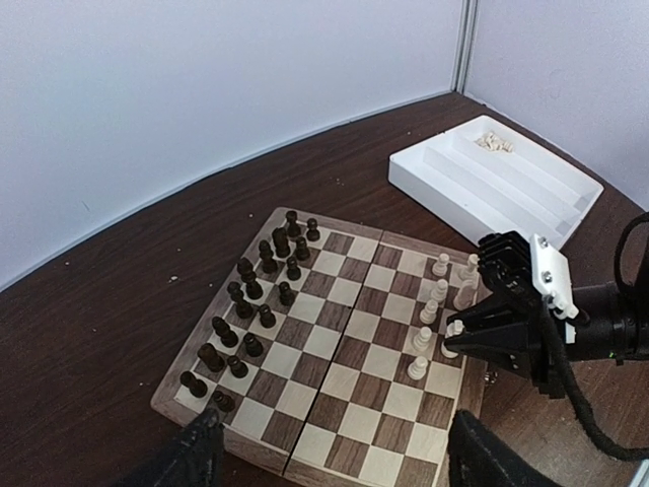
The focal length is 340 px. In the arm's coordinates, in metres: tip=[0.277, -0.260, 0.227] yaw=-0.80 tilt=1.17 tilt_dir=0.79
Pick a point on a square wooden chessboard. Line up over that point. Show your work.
Square wooden chessboard: pixel (330, 411)
Where the gripper would land: (343, 480)
Error right in the image ~ -0.012 m
Error up in the image ~ 0.061 m
Image right, in the arm's axes = (cos(yaw), sin(yaw)) = (cos(-0.80), sin(-0.80)) = (0.697, -0.717)
Image up, in the arm's axes = (-sin(yaw), cos(yaw)) = (0.717, 0.697)
Move = error right * image right + error up * image up = -0.012 * (0.697, -0.717) + 0.061 * (0.717, 0.697) = (0.035, 0.051) m
New position = tip + move = (0.277, -0.260) + (0.035, 0.051) = (0.312, -0.209) m
Length of the move = sqrt(0.035**2 + 0.051**2) = 0.062 m
Lined up before moving (within 0.02 m)? 0.062 >= 0.02, so no
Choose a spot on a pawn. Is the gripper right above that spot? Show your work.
Pawn: pixel (311, 223)
Where the gripper would land: (343, 480)
Error right in the image ~ -0.035 m
Error up in the image ~ 0.260 m
Image right, in the arm's axes = (cos(yaw), sin(yaw)) = (cos(-0.80), sin(-0.80)) = (0.697, -0.717)
Image up, in the arm's axes = (-sin(yaw), cos(yaw)) = (0.717, 0.697)
Move = error right * image right + error up * image up = -0.035 * (0.697, -0.717) + 0.260 * (0.717, 0.697) = (0.162, 0.206) m
New position = tip + move = (0.277, -0.260) + (0.162, 0.206) = (0.439, -0.054) m
Length of the move = sqrt(0.162**2 + 0.206**2) = 0.262 m
Lined up (within 0.02 m)? 0.262 >= 0.02, so no
